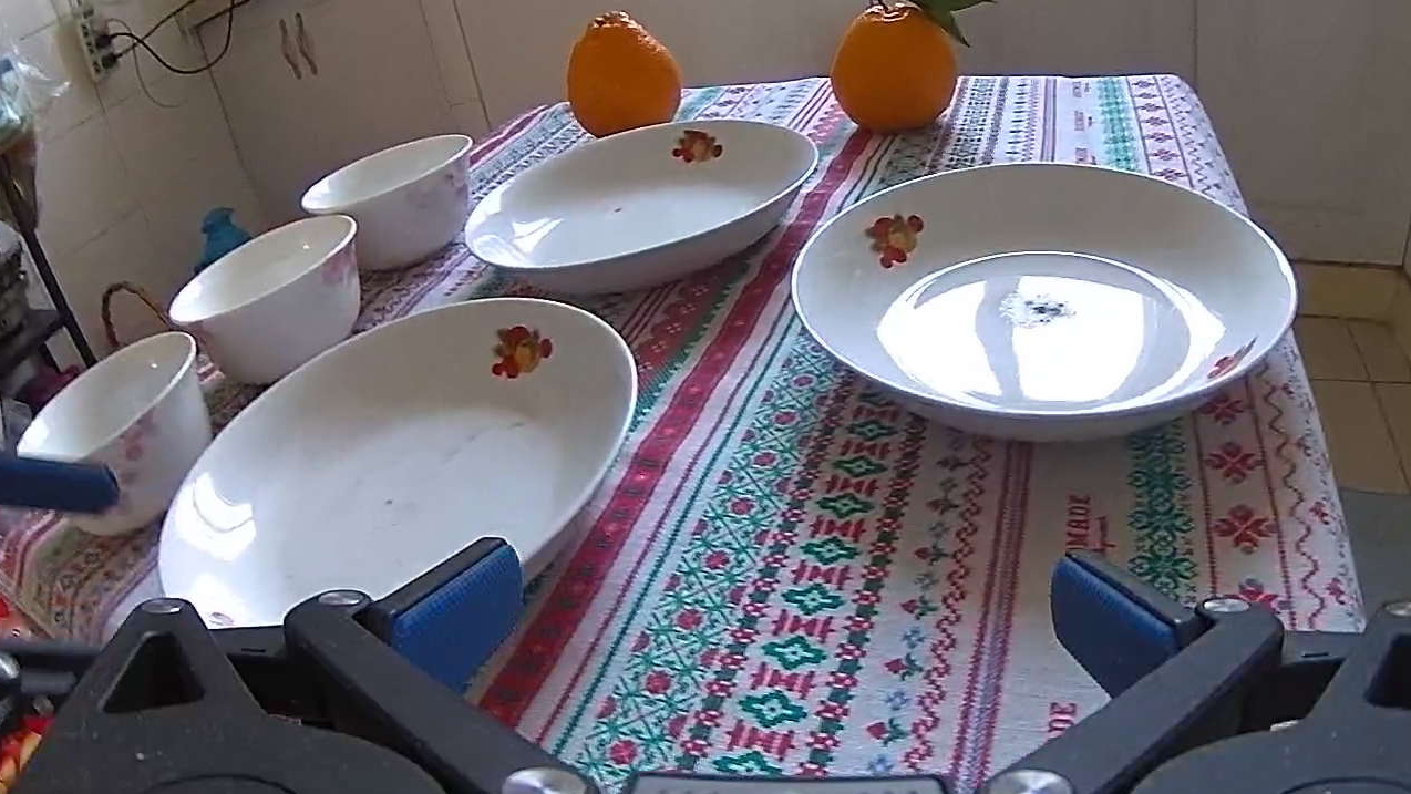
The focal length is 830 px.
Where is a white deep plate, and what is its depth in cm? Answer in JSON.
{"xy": [1029, 303], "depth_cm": 30.9}
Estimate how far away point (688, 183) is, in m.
0.467
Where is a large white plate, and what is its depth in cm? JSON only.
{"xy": [653, 203], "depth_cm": 45.9}
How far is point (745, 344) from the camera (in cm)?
32.7
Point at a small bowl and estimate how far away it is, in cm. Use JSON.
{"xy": [408, 193], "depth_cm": 41.4}
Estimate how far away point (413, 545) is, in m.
0.245
